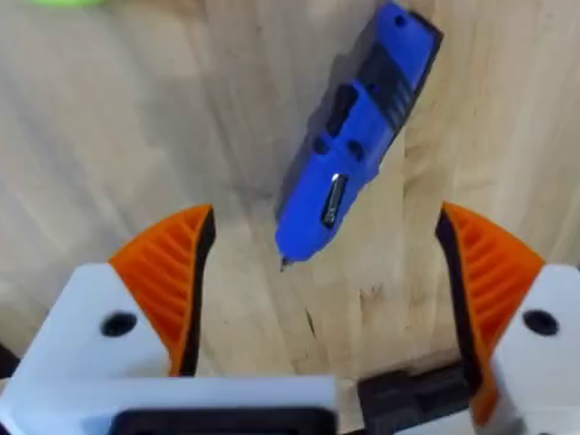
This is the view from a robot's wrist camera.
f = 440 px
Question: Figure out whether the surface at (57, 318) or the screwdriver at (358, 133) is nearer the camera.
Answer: For the screwdriver at (358, 133) versus the surface at (57, 318), closer to the camera is the surface at (57, 318).

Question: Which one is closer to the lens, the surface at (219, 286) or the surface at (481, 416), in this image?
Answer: Checking the surface at (219, 286) against the surface at (481, 416), the one with less depth is the surface at (481, 416).

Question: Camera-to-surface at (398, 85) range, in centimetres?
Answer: The distance from the camera to the surface at (398, 85) is 27.3 centimeters.

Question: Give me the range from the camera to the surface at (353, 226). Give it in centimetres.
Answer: Relative to the camera, the surface at (353, 226) sits at a depth of 40.3 centimeters.

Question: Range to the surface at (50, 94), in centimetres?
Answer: From the viewpoint of this photo, the surface at (50, 94) is 27.4 centimeters away.

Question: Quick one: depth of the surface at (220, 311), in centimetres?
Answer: In this image, the depth of the surface at (220, 311) is roughly 44.6 centimeters.

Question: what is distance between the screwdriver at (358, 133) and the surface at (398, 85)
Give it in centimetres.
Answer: The surface at (398, 85) lies at a distance from the screwdriver at (358, 133) of about 3.9 centimeters.

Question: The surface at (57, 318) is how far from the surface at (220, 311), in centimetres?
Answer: The segment joining the surface at (220, 311) and the surface at (57, 318) has a length of 30.5 centimeters.

